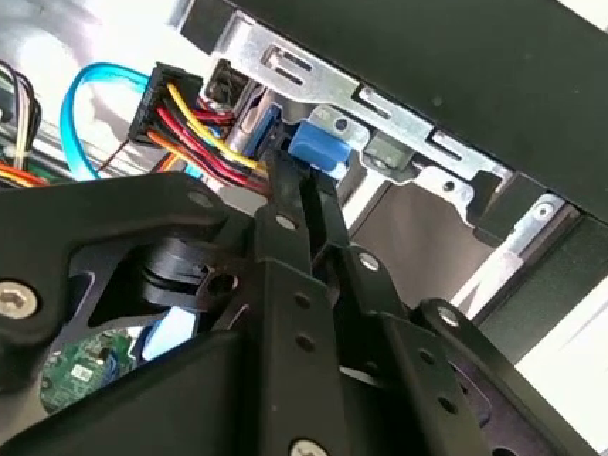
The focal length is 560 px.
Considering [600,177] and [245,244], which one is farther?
[600,177]

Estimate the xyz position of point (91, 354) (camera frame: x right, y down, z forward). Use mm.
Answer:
(-144, 86, 367)

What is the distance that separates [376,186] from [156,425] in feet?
0.368

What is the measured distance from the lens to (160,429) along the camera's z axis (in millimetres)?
67

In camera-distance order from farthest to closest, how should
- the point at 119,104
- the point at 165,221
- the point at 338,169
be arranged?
1. the point at 119,104
2. the point at 338,169
3. the point at 165,221

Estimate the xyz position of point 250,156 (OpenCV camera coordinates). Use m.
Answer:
(-0.016, -0.021, 0.167)

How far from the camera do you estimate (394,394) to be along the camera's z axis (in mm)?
91

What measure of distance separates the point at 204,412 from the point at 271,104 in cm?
10.9

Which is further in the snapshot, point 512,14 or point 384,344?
point 512,14

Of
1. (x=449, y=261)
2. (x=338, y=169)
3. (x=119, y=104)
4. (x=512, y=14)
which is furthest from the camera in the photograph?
(x=119, y=104)

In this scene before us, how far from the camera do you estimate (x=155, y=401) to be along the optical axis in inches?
2.74

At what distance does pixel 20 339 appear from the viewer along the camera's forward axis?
6.4cm

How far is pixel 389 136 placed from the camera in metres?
0.156

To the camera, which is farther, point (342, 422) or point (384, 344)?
point (384, 344)

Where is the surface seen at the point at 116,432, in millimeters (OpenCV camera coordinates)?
(-22, 24, 63)

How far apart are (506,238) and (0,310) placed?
0.130 m

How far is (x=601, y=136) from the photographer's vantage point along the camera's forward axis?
13.9cm

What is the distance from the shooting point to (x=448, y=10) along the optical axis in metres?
0.125

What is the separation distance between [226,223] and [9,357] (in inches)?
2.25

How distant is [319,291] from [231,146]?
81mm

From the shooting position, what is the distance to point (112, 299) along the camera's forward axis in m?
0.107

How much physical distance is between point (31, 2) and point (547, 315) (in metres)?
0.278

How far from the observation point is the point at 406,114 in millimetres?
140
